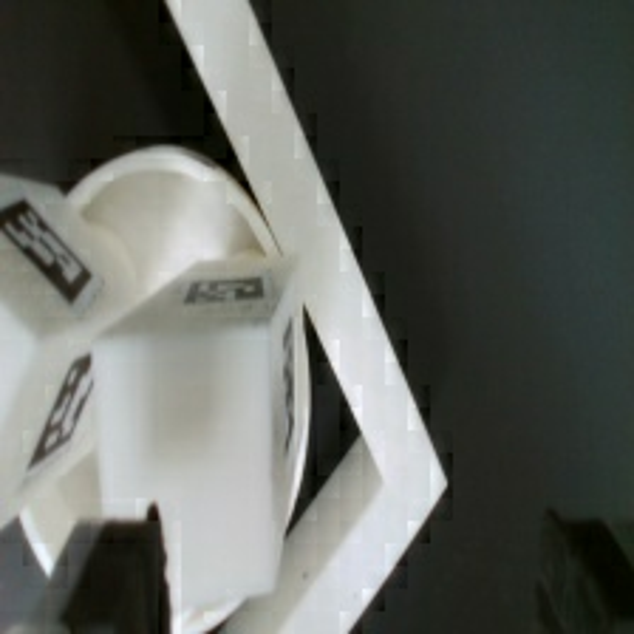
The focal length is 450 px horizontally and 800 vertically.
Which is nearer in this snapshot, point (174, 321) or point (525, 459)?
point (174, 321)

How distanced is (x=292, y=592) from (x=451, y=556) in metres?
0.088

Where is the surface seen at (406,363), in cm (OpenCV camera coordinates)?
(3.9, 1.3, 20.6)

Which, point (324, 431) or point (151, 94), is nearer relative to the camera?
point (151, 94)

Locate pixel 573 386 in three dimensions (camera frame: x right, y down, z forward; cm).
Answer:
(12.6, 2.1, 22.5)

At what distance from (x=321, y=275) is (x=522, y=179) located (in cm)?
10.5

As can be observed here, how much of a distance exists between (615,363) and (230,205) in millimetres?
197

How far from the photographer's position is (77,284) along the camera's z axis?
0.118m

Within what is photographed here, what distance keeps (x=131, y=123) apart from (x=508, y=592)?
8.66 inches

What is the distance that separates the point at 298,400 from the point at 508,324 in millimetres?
112

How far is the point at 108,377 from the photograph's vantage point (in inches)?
3.56

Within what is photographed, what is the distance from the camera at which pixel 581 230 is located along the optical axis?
0.700ft

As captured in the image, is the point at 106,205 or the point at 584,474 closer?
the point at 106,205

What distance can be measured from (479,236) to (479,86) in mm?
37

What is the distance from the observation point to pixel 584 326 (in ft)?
0.726

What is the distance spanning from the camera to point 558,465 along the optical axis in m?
0.230

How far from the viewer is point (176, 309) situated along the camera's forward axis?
10.7cm

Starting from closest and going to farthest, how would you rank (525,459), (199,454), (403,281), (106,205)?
1. (199,454)
2. (106,205)
3. (403,281)
4. (525,459)

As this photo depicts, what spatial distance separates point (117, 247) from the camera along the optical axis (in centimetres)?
15.7

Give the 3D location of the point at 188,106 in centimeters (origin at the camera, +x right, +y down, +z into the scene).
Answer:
(-5.1, -4.4, 17.2)

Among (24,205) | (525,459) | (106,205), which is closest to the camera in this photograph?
(24,205)

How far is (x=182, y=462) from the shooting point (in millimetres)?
95

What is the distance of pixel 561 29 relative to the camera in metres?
0.197
